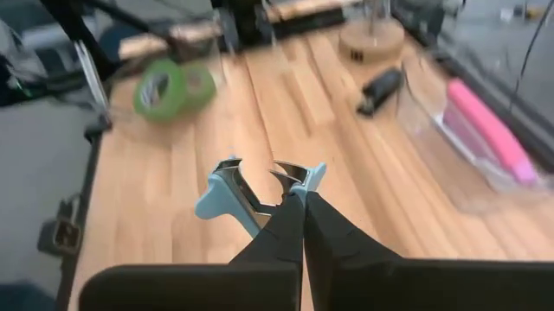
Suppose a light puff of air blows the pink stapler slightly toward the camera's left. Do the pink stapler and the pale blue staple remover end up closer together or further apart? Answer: Closer together
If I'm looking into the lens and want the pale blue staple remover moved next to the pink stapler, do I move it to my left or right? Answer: Left
